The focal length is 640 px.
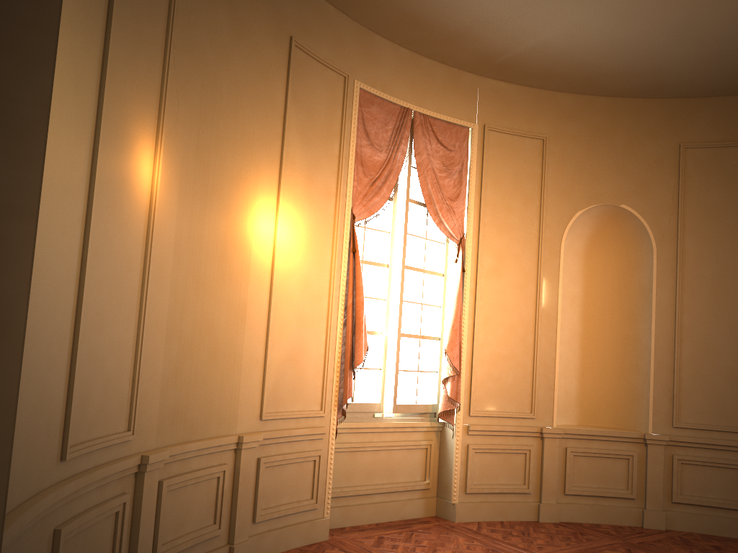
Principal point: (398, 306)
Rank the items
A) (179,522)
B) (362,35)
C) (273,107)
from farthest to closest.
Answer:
(362,35) → (273,107) → (179,522)

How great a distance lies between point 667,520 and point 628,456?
26.8 inches

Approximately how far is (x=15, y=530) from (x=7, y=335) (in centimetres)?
169

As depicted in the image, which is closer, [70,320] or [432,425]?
[70,320]

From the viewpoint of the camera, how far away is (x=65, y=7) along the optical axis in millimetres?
2198

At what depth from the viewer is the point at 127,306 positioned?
3105 mm

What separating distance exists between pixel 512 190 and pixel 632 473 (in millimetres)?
2990

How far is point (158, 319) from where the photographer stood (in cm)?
343

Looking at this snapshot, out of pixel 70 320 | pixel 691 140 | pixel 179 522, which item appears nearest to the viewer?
pixel 70 320

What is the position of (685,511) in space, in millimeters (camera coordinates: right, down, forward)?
(2735, 1959, 6085)

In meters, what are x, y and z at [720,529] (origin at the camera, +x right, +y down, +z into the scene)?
(3.00, 2.09, 5.96)

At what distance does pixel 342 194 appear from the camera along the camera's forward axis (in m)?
5.24

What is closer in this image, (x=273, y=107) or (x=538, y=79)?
(x=273, y=107)

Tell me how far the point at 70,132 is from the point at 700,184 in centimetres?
582

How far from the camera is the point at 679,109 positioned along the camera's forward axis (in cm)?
645

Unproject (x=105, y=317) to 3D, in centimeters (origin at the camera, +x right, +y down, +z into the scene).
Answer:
(-132, 5, 289)

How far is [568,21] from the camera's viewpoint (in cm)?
518

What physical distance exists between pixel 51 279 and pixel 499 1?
4.04m

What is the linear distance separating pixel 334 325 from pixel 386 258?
100cm

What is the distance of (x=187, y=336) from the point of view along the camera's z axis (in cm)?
375

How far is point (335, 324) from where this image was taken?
17.0ft

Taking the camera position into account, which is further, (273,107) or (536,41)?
(536,41)

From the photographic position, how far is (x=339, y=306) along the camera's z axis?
520 cm
